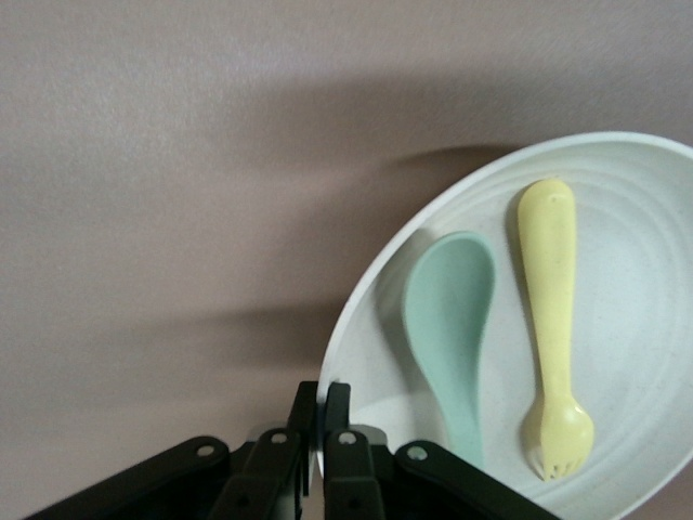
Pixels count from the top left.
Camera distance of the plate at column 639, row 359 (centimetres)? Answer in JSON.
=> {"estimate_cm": 20.7}
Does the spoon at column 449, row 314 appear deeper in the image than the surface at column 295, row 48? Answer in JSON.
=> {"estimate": true}
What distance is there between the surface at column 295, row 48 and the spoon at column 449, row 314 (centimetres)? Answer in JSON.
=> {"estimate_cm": 12.3}
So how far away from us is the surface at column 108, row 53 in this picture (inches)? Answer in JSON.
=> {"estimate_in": 5.8}
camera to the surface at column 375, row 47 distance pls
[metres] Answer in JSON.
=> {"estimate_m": 0.149}
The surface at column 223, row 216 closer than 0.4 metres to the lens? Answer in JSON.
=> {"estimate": true}
